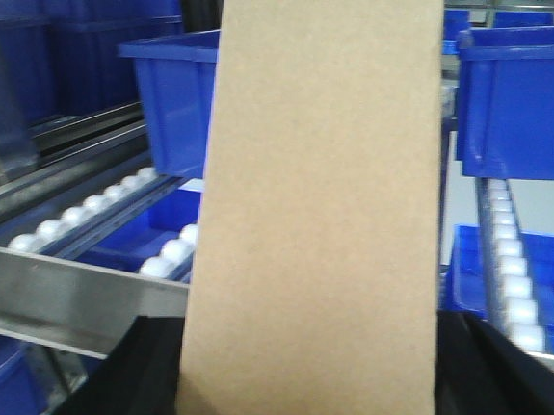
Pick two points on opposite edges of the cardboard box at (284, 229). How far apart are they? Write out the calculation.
Actual size ≈ 4.8 cm
Edges: (200, 228), (437, 233)
Apparent size = √((437 - 200)² + (233 - 228)²) = 237 px
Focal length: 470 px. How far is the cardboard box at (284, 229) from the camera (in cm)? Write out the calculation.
Distance from the camera = focal length × actual size / apparent size = 470 × 4.8 / 237 = 9.5 cm
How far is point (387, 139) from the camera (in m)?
0.098
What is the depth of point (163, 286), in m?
0.395
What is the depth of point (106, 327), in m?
0.430
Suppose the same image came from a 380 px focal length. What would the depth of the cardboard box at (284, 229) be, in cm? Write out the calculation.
Distance from the camera = focal length × actual size / apparent size = 380 × 4.8 / 237 = 7.7 cm
